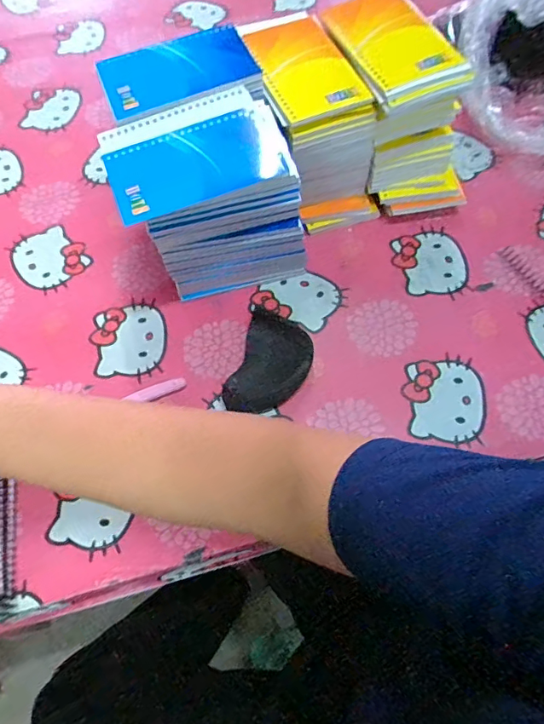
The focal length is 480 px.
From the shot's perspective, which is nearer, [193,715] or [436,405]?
[436,405]

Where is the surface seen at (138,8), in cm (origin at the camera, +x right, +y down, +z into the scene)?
(-20.0, -52.9, 72.5)

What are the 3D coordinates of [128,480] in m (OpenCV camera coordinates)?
(-0.081, 0.067, 0.272)

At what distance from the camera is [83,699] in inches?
22.28

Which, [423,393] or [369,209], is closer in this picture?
[423,393]

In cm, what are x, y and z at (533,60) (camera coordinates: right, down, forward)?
(32.6, -37.7, 60.3)

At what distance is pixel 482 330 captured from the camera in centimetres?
47.4

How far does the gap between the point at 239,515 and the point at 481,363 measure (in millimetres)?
288

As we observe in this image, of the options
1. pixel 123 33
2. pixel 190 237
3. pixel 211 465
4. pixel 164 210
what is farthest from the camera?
pixel 123 33

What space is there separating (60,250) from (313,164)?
0.287 metres

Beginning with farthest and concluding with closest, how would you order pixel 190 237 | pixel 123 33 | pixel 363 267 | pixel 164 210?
pixel 123 33
pixel 363 267
pixel 190 237
pixel 164 210

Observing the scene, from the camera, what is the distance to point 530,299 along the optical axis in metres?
0.482

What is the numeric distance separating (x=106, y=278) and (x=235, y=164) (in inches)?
8.03

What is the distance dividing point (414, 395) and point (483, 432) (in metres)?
0.068

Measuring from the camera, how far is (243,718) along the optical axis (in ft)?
1.726

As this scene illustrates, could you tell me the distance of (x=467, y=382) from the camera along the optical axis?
0.453 meters

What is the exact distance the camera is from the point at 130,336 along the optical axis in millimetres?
482

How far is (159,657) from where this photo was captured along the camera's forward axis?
1.924 feet

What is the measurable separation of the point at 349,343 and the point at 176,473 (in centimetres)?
24.7

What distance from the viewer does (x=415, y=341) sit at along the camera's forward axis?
0.467m

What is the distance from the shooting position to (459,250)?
51.5 cm

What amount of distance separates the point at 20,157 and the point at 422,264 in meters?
0.498

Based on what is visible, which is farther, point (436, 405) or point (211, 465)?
point (436, 405)
